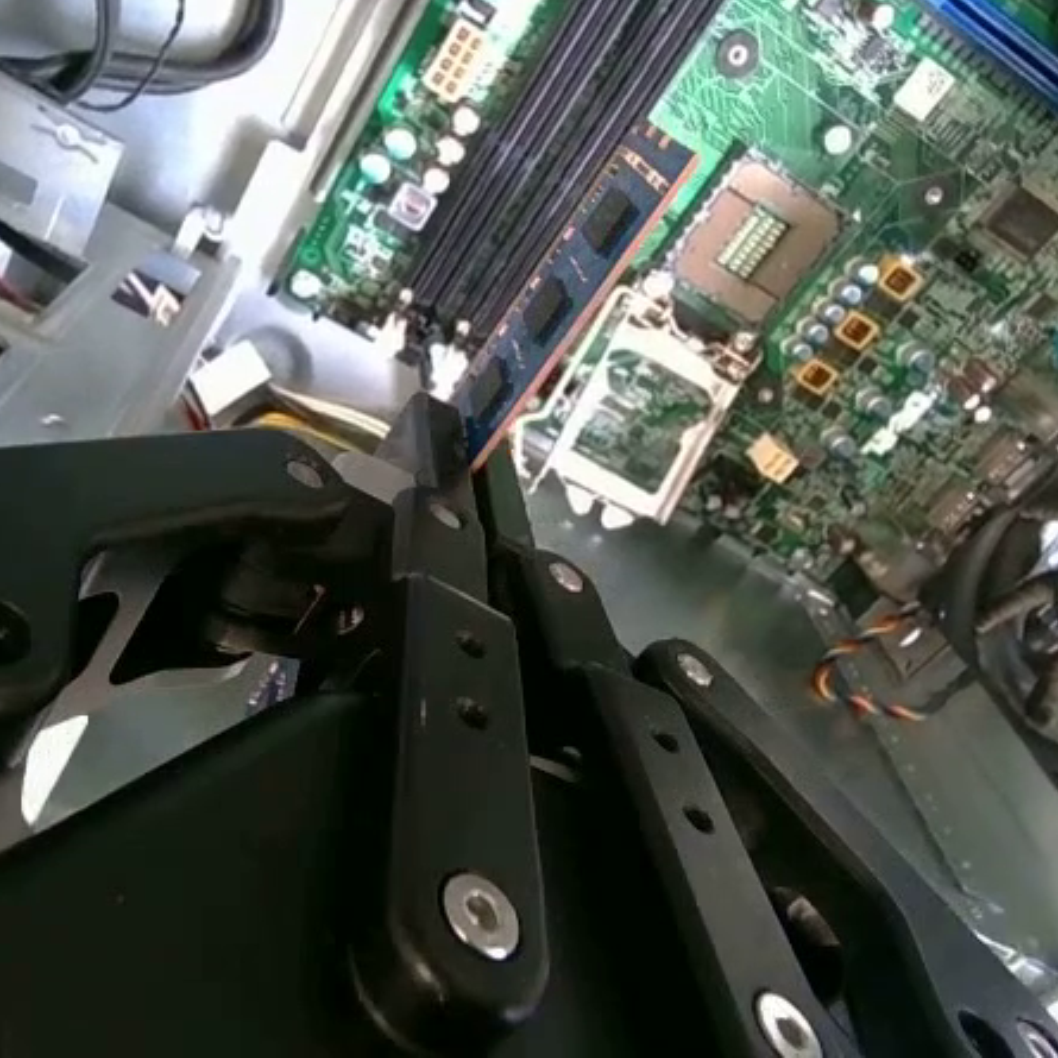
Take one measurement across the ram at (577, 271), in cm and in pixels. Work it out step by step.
True span: about 5.0 cm
Opposite edges: (466, 435), (667, 141)
Span in pixels = sqrt((667 - 466)^2 + (435 - 141)^2) = 356 px
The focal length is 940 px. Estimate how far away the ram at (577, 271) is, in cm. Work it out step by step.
Distance from the camera = focal length * true span / span in pixels = 940 * 5.0 / 356 = 13.2 cm
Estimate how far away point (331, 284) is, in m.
0.293
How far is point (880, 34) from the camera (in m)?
0.255
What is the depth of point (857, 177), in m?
0.275
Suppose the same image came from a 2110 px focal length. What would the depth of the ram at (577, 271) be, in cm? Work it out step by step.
Distance from the camera = focal length * true span / span in pixels = 2110 * 5.0 / 356 = 29.6 cm
